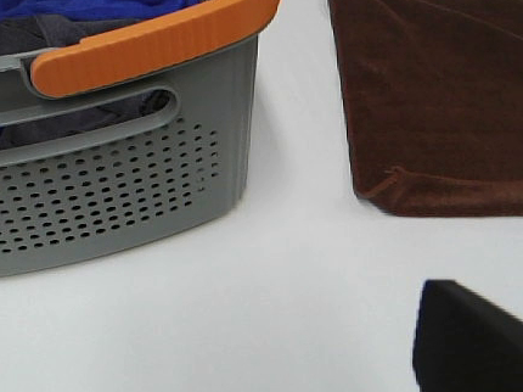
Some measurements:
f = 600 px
Operator: The perforated grey basket at (79, 197) sits on which side of the fingers, left or right?
Robot: Left.
Operator: How far must the end effector move forward until its tips are level with the perforated grey basket at (79, 197)? Answer in millimeters.
Robot: 238 mm.
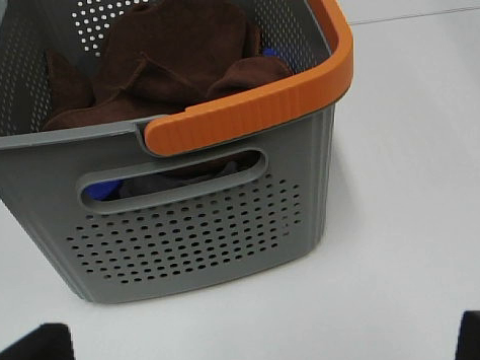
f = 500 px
Operator: The grey perforated basket at (241, 223) sits on which side of the fingers, left or right?
Robot: Left.
Operator: How far must the end effector move forward until its tips are level with the grey perforated basket at (241, 223)? Answer in millimeters.
Robot: 249 mm.
